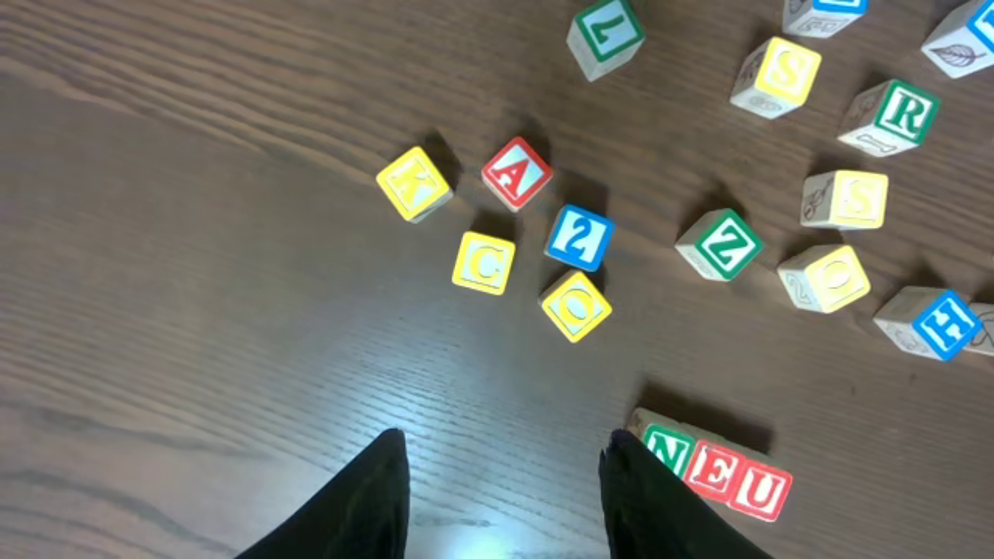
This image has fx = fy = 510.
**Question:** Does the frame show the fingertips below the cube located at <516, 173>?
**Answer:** yes

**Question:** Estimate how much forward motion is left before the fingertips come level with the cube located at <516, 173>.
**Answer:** 20.3 cm

